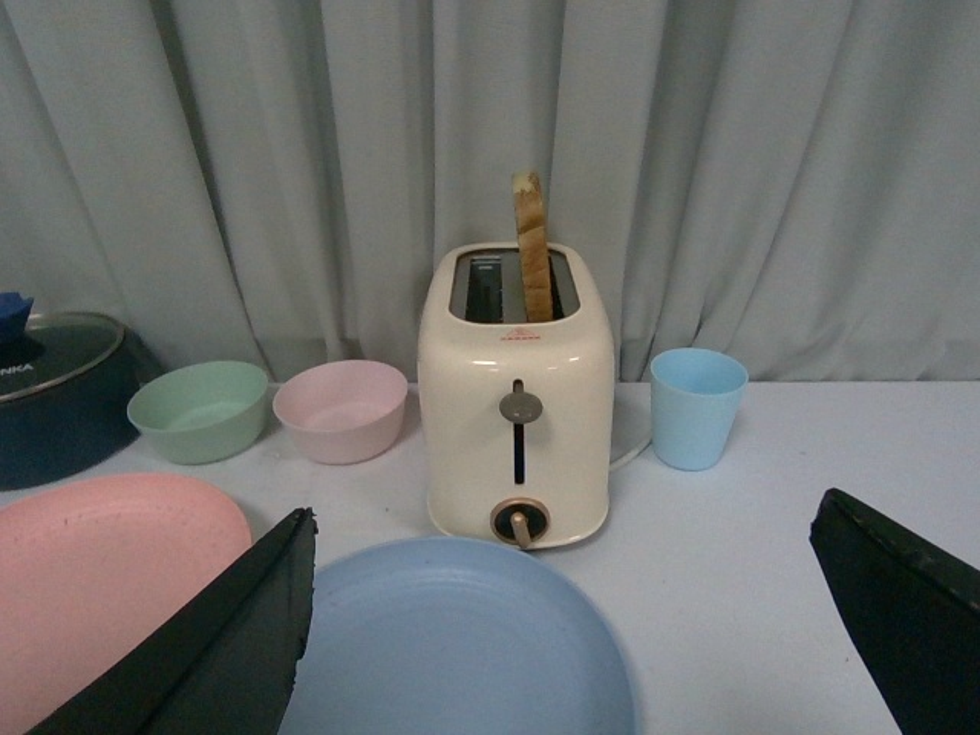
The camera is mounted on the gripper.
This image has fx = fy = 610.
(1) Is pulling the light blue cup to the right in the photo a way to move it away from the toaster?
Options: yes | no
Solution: yes
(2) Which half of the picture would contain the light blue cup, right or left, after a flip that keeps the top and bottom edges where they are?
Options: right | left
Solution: left
